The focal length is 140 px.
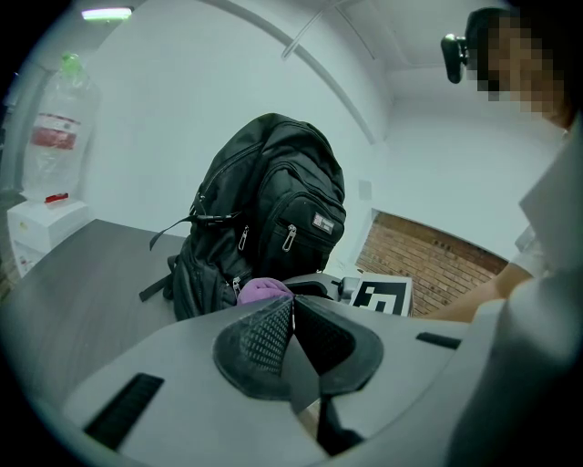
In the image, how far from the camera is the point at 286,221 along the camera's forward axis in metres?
0.209

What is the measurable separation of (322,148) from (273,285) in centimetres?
30.2

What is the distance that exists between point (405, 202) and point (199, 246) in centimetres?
165.1

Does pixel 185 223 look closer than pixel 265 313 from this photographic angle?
No

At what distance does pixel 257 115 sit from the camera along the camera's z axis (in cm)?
62.3

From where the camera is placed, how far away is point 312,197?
235mm

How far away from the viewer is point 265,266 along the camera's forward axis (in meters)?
0.220

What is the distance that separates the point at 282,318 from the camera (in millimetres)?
88

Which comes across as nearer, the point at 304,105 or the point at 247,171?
the point at 247,171

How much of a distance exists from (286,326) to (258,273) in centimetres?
14.4

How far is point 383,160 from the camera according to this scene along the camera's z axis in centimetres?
133.1

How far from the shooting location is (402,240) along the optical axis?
1.234 m

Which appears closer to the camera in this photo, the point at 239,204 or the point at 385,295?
the point at 385,295

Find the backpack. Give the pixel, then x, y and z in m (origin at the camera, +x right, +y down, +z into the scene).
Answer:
[269,214], at (-0.032, -0.021, 0.203)

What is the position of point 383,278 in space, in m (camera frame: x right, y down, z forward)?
(0.105, 0.057, 0.133)

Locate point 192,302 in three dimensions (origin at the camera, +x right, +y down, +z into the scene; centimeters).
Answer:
(-18.4, 13.8, 20.8)

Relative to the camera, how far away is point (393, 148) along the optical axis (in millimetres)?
1259

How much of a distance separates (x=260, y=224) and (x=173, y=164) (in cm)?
64.7
